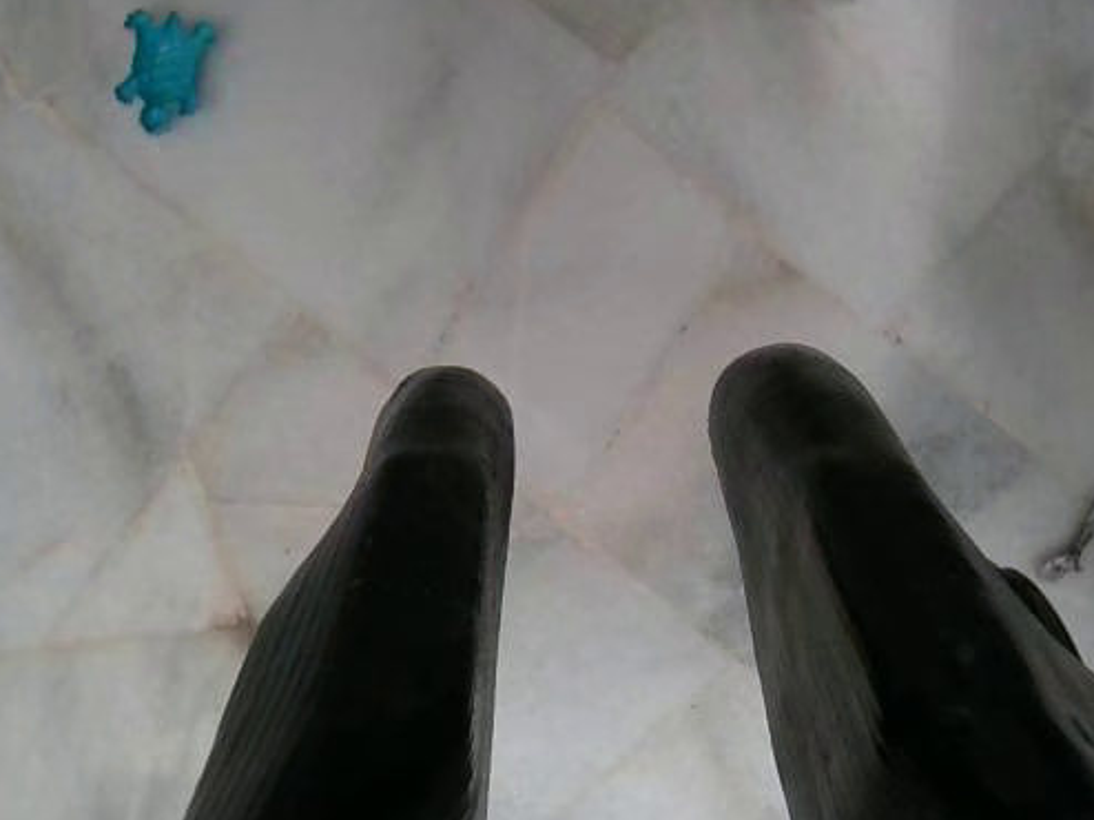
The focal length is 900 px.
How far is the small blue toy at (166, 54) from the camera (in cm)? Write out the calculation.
Real span ≈ 9.5 cm
Edge pixels: (154, 133), (174, 12)
Apparent span = √((174 - 154)² + (133 - 12)²) = 123 px
Distance from the camera = focal length × real span / apparent span = 900 × 9.5 / 123 = 69.5 cm
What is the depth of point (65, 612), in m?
0.703
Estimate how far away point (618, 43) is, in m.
0.672
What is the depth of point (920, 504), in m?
0.071
